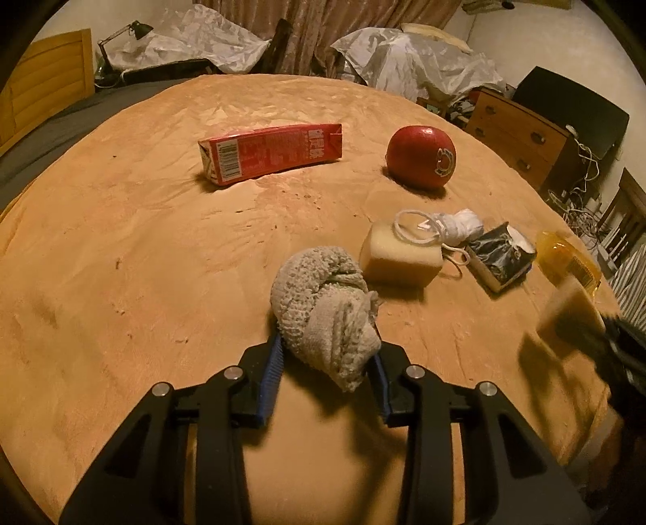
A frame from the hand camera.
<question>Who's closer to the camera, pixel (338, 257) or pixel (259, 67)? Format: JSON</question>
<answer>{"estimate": "pixel (338, 257)"}</answer>
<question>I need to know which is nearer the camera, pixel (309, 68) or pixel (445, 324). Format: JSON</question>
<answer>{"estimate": "pixel (445, 324)"}</answer>
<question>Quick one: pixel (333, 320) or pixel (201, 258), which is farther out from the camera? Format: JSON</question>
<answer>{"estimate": "pixel (201, 258)"}</answer>
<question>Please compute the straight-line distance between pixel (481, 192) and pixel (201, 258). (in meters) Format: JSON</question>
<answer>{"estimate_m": 0.373}</answer>
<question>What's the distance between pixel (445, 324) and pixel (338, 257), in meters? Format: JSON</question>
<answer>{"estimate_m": 0.083}</answer>
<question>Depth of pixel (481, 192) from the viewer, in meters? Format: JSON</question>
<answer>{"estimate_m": 0.310}</answer>
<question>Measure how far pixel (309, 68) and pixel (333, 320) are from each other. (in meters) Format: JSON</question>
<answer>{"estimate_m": 2.520}</answer>
